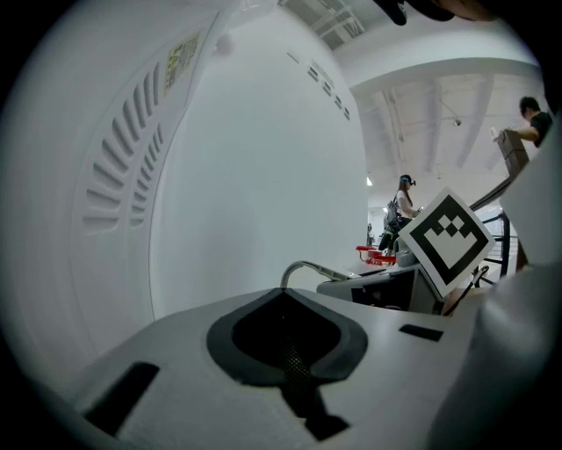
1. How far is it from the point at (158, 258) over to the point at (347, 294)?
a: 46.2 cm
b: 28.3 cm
b
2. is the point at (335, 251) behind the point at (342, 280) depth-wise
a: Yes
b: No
a
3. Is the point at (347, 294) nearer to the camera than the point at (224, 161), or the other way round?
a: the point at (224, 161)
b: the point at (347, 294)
b
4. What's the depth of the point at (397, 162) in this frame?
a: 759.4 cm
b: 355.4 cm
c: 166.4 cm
b
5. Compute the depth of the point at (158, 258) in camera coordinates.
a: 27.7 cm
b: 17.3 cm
b
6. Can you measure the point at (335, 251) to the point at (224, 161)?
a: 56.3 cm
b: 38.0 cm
a
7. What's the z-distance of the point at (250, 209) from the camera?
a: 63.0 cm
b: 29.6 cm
b
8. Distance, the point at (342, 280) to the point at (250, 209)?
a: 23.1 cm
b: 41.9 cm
a
